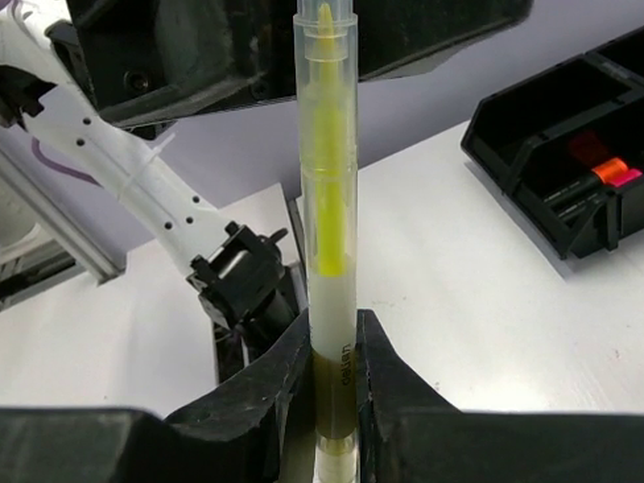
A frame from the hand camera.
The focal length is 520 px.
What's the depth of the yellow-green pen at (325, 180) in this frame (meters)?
0.091
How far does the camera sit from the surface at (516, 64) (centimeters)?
77.2
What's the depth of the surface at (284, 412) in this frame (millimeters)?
83
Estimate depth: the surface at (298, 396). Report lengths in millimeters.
98
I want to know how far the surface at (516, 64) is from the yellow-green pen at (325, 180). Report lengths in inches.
30.9
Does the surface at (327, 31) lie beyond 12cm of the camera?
No
